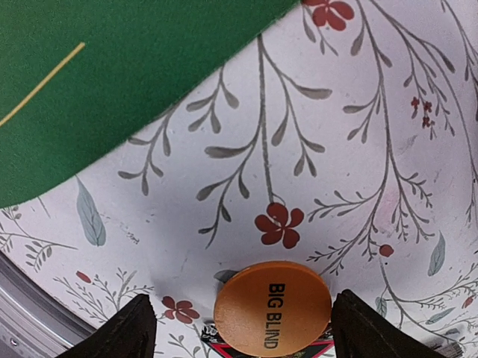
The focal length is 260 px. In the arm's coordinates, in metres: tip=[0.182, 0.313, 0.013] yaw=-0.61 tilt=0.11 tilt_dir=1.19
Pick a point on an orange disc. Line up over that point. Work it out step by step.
Orange disc: at (272, 309)
Going straight down, the gripper lands at: (243, 307)
Gap right in the picture ≈ 0.012 m
Gap up in the picture ≈ 0.001 m
Picture right, in the arm's axes = (cos(yaw), sin(yaw)) = (cos(-0.61), sin(-0.61)) = (0.820, -0.573)
Picture up, in the arm's axes = (-sin(yaw), cos(yaw)) = (0.573, 0.820)
Move = gap right · picture right + gap up · picture up = 0.012 · (0.820, -0.573) + 0.001 · (0.573, 0.820) = (0.010, -0.006) m
Goal = tip + move = (0.182, 0.313) + (0.010, -0.006) = (0.192, 0.307) m
Length of the move = √(0.010² + (-0.006)²) = 0.012 m
Already lined up (within 0.02 m)? 0.012 < 0.02, so yes
